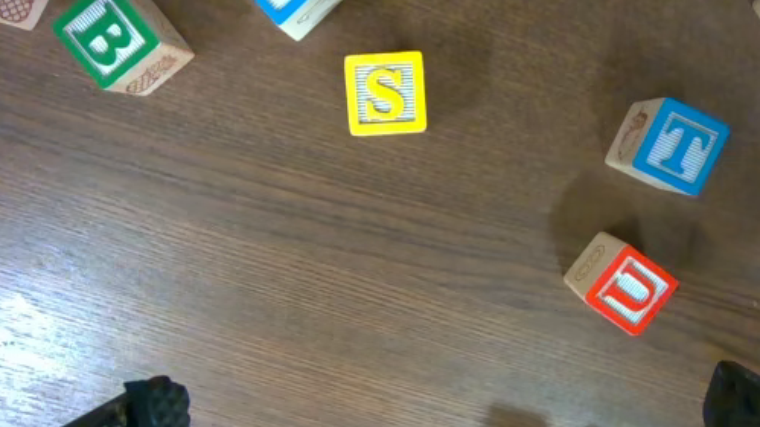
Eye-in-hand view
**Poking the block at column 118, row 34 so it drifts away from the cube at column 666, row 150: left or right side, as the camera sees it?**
Right

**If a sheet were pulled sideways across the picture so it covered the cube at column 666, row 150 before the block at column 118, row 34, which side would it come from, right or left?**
Right

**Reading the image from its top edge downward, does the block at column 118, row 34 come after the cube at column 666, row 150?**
No

